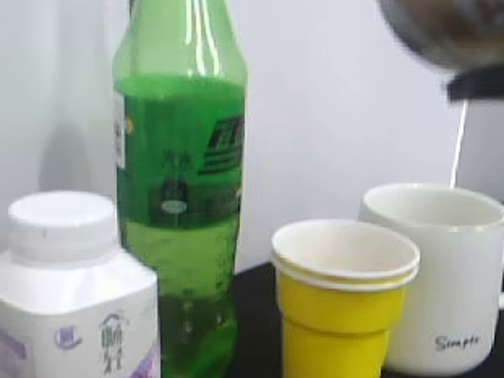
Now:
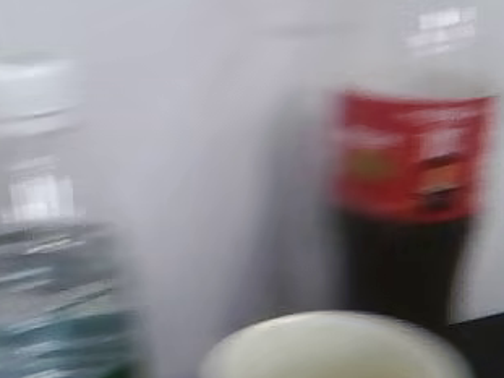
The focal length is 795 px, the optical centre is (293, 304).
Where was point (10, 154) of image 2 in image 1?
out of view
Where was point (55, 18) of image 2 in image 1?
out of view
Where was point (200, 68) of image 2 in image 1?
out of view
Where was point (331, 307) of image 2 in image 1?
out of view
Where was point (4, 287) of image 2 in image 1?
out of view
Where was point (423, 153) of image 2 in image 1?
out of view
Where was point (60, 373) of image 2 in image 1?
out of view
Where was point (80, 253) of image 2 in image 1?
out of view
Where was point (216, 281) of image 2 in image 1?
out of view
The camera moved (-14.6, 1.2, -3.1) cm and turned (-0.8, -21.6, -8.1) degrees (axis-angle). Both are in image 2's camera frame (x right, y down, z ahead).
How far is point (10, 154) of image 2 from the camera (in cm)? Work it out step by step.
Same point in image 1: out of view, so can't triangulate
Depth ~ 24.3 cm
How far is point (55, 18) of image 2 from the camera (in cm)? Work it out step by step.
Same point in image 1: out of view, so can't triangulate
Depth ~ 30.1 cm
